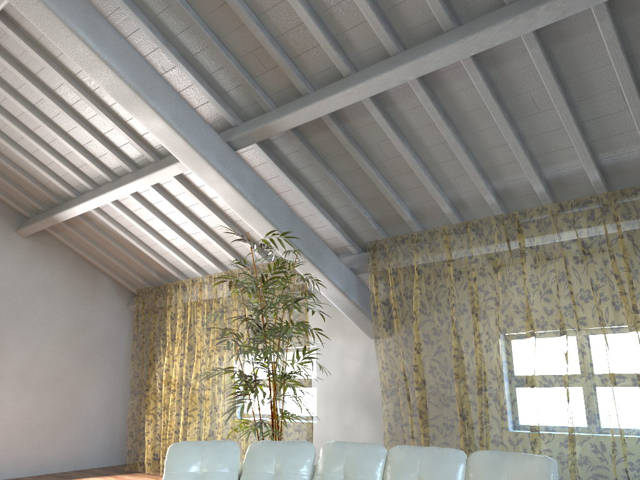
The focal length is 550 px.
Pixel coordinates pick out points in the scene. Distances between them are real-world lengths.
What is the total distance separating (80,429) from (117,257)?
2.51 m

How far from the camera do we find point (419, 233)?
1196 centimetres

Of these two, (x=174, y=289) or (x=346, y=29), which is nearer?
(x=346, y=29)

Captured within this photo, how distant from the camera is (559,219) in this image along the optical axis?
10123mm

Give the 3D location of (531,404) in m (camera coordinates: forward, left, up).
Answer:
(13.82, -5.28, -4.11)

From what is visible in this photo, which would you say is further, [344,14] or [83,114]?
[83,114]

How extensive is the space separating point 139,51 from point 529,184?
350cm

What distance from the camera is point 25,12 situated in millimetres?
3959

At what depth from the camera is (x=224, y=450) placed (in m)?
3.61

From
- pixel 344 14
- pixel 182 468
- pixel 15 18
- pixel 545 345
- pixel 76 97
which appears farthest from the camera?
pixel 545 345

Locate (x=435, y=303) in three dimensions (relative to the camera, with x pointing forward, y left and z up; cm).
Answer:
(1155, -240, -132)

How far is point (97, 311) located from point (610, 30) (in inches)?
300

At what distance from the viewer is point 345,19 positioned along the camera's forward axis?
12.9 feet

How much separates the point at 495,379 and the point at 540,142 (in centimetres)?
720

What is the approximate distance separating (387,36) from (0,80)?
4058 mm

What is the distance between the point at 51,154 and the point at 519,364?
847cm

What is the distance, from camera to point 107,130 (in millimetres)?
5736

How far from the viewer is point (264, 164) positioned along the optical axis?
5.46 m

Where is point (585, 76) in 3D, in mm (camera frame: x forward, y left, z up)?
(3771, -1809, 1112)

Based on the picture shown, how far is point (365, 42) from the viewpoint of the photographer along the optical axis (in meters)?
4.04

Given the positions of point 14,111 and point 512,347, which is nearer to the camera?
point 14,111

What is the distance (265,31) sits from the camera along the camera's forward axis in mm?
4183

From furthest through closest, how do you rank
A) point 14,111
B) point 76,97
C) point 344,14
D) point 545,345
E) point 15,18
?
point 545,345, point 14,111, point 76,97, point 15,18, point 344,14
